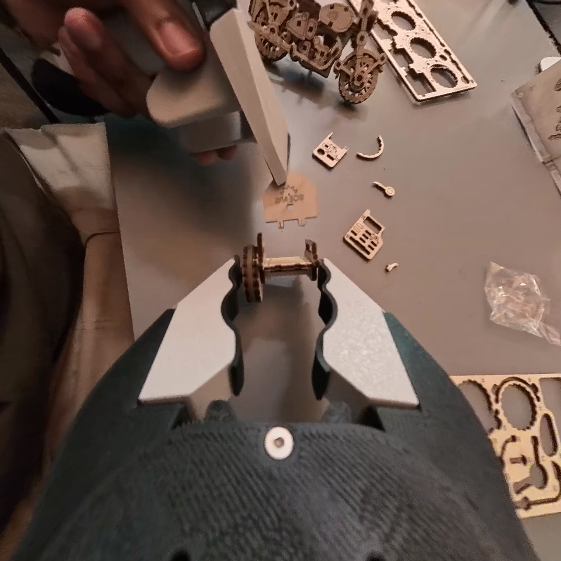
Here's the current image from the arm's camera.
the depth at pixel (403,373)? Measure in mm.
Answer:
69
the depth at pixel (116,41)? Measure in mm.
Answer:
121
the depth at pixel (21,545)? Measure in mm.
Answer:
40
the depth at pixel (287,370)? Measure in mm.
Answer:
156
